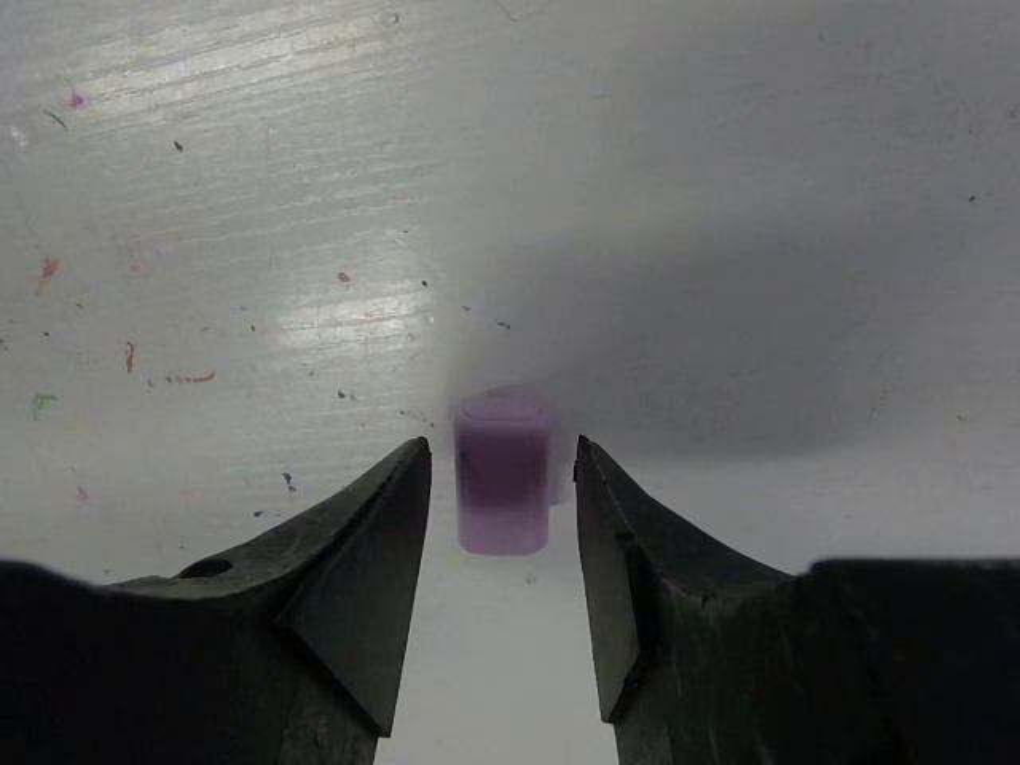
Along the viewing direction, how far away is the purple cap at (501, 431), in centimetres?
15.5 cm
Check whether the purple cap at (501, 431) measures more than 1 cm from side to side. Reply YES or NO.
YES
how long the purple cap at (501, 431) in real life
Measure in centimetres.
4.3 cm
